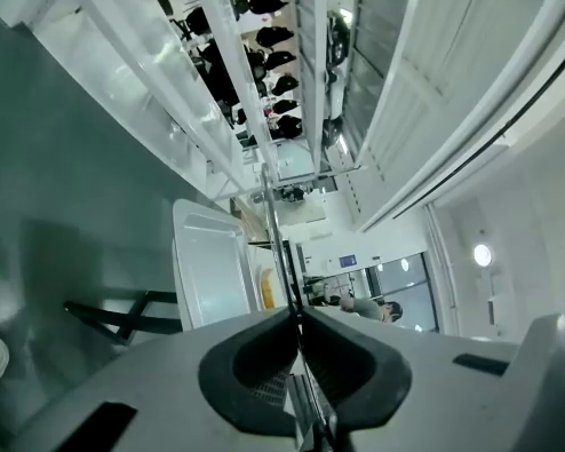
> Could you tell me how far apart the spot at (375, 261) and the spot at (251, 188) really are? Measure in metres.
3.94 m
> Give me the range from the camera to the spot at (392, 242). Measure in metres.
4.22 m
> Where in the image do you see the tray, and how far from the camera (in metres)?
(208, 271), 0.24 m
